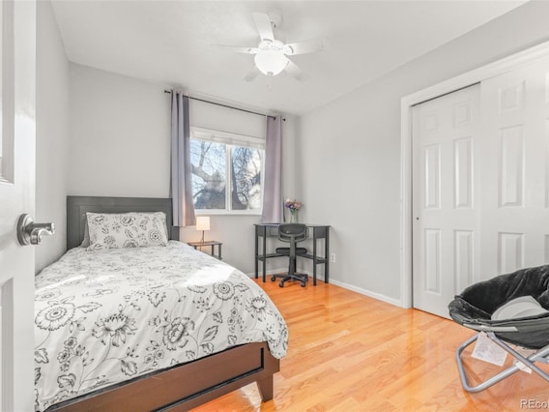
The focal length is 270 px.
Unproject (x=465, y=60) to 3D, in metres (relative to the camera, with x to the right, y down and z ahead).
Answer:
(1.69, -1.29, 2.38)

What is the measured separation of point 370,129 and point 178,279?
280cm

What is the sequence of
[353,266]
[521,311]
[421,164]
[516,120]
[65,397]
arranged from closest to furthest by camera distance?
[65,397] < [521,311] < [516,120] < [421,164] < [353,266]

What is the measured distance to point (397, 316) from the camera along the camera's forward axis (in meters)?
2.62

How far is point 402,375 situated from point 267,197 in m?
2.88

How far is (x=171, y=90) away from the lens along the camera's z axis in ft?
11.1

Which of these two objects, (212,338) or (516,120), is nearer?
(212,338)

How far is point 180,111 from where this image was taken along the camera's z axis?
3353mm

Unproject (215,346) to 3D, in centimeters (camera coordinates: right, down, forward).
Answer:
(-30, 70, 134)

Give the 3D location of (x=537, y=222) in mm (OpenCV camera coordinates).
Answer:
(1918, 124, 1962)

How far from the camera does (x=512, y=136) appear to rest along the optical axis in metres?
2.10

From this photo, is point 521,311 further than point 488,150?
No

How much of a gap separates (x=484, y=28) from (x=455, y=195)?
1412 millimetres

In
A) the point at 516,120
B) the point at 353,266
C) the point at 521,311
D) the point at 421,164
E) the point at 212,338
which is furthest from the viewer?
the point at 353,266

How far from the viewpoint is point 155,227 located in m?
2.89

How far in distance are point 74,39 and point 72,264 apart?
2101 mm

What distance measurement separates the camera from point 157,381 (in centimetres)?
119

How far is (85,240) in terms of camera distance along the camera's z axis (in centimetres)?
273

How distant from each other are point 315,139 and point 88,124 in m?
2.93

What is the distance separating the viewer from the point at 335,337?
220cm

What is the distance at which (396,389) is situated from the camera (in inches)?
62.1

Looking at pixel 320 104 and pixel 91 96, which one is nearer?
pixel 91 96

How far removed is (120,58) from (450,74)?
3271 millimetres
